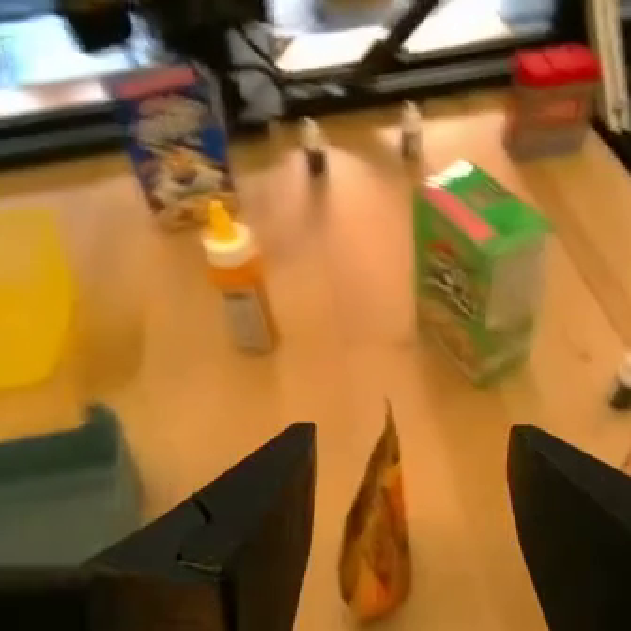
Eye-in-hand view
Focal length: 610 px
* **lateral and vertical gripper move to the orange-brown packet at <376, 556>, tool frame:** 0.001 meters to the left, 0.122 meters down
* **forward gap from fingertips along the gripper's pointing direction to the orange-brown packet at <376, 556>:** 0.121 meters
